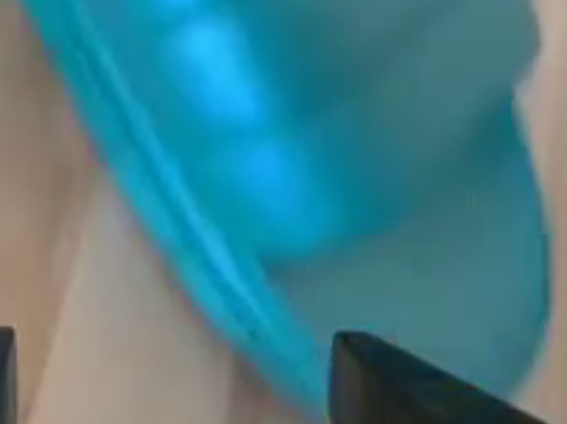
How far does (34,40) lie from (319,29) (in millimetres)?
61

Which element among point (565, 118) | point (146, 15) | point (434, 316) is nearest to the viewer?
point (146, 15)

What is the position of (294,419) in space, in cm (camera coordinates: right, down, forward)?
(0.2, 4.6, 20.4)

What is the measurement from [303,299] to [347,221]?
0.019 metres

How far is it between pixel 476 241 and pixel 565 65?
95mm

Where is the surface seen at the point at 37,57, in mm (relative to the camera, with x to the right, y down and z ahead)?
(-51, -32, 182)

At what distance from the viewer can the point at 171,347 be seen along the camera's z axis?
0.188 m

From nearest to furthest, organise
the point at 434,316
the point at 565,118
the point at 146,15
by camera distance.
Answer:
the point at 146,15
the point at 434,316
the point at 565,118

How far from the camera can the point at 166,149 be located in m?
0.162

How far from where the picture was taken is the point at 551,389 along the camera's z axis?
25.7cm

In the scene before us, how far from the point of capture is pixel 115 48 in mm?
155

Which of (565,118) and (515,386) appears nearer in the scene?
(515,386)

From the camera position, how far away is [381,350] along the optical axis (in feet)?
0.337

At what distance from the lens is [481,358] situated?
21.8 cm

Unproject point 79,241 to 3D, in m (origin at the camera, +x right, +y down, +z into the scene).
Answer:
(-0.042, 0.006, 0.180)

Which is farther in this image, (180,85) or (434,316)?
(434,316)

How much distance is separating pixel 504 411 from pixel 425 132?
101 mm

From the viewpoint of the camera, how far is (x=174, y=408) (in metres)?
0.186

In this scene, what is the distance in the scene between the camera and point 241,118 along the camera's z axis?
0.160 m

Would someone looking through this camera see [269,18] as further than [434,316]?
No

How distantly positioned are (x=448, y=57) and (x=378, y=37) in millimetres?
23

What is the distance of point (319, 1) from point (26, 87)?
6.2 centimetres

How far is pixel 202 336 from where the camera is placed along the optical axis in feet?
0.636
